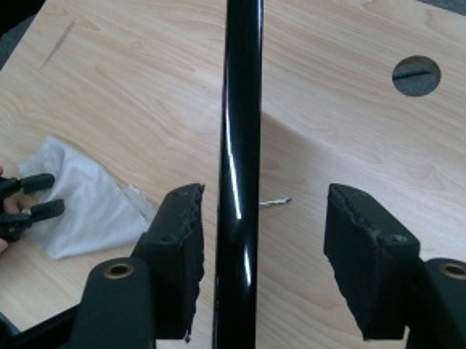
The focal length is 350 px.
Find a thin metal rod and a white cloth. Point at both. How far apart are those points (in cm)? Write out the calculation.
Thin metal rod: pixel (241, 124), depth ≈ 9.6 cm
White cloth: pixel (103, 221), depth ≈ 45.2 cm
Gap across the image ≈ 18.2 cm
Depth gap = 45.2 - 9.6 = 35.6 cm
Straight-line distance = √(gap across the image² + depth gap²) = √(18.2² + 35.6²) = 40.0 cm
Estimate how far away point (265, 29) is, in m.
0.446
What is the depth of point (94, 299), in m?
0.063
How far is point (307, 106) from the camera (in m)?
0.412
